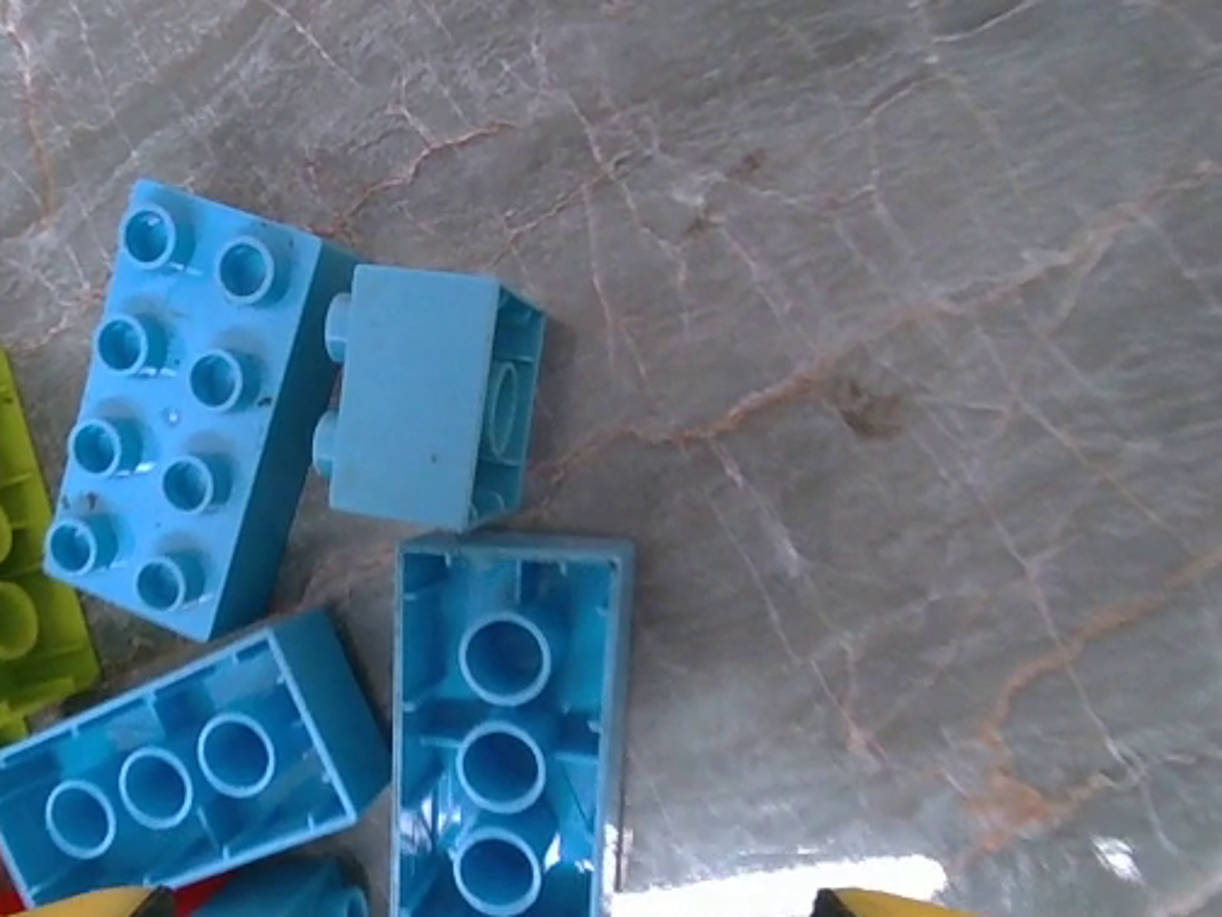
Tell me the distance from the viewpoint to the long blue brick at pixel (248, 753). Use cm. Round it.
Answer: 15 centimetres
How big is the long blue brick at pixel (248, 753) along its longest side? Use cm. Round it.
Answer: 7 centimetres
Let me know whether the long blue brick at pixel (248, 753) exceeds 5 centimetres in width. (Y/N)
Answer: N
